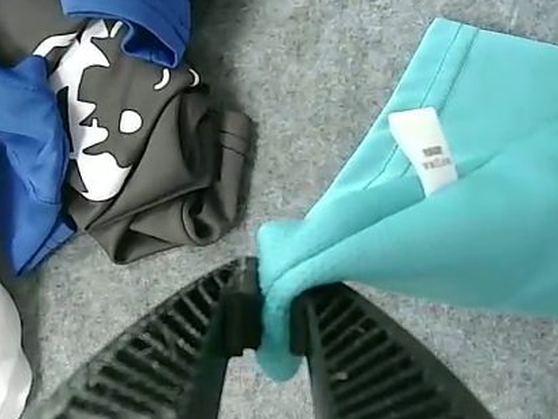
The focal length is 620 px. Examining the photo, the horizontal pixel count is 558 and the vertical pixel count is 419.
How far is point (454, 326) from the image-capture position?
0.849ft

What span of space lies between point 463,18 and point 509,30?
2.0 cm

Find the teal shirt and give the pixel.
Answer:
(550, 225)

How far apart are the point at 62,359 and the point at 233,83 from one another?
162 mm

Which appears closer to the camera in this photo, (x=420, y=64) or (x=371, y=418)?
(x=371, y=418)

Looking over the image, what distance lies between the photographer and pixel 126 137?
271mm

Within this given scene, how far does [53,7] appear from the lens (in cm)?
27.3

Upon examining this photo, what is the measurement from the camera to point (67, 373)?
0.32m

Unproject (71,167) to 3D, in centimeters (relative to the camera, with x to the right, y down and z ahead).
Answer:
(-9.3, -1.9, 28.1)

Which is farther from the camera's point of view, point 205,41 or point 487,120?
point 205,41

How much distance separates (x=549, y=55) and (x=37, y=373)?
28.2cm

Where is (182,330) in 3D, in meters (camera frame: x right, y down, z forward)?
(-0.016, 0.020, 0.107)

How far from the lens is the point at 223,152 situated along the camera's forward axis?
282mm

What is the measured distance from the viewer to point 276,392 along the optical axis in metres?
0.28

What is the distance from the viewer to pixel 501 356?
25.2 cm

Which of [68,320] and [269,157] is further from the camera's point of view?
[68,320]

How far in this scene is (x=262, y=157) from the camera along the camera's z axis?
11.30 inches

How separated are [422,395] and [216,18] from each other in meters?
0.24
